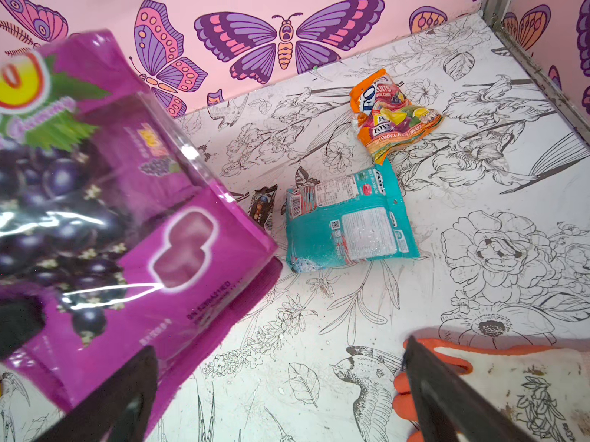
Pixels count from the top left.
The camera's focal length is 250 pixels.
Query: Advance the TCP 50 cm along its approach direction: would it remain short of the teal packet at (347, 227)?
[a] No
[b] Yes
Result: a
Query: How far is the orange packet at (392, 116) displaced vertically from the end effector's aim, in the end effector frame?
[a] 4.8 cm up
[b] 4.8 cm down
Result: a
Query: How far are the gripper fingertips from the bag at (65, 212)?
[a] 21.6 cm
[b] 14.5 cm
[c] 9.8 cm
Result: c
Query: Test item: indicate whether the brown wrapper at (262, 206) is located left or right of the gripper.
[a] left
[b] right
Result: a
Query: The orange packet at (392, 116), left or right of the fingertips, and how much?
[a] 16.2 cm left
[b] 16.2 cm right
Result: b
Query: For alignment with the teal packet at (347, 227), is a rightward move of the end effector required?
[a] Yes
[b] No
Result: a
Query: Should the end effector go left or right so it's aligned with the orange glove at (508, 376)?
[a] right
[b] left
Result: a
